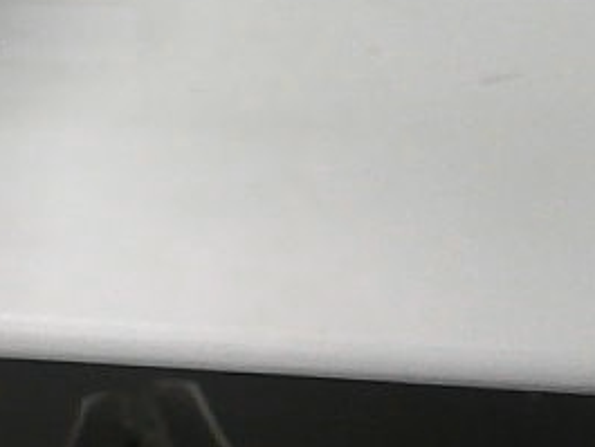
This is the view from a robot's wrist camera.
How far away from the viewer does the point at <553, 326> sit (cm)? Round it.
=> Approximately 41 cm.
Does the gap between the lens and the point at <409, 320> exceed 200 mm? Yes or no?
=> yes
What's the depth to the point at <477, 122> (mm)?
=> I'd estimate 452 mm.
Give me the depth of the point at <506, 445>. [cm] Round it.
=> It's about 94 cm away.
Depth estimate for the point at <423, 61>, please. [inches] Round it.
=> It's roughly 18 in from the lens.
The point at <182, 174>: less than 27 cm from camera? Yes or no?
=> no
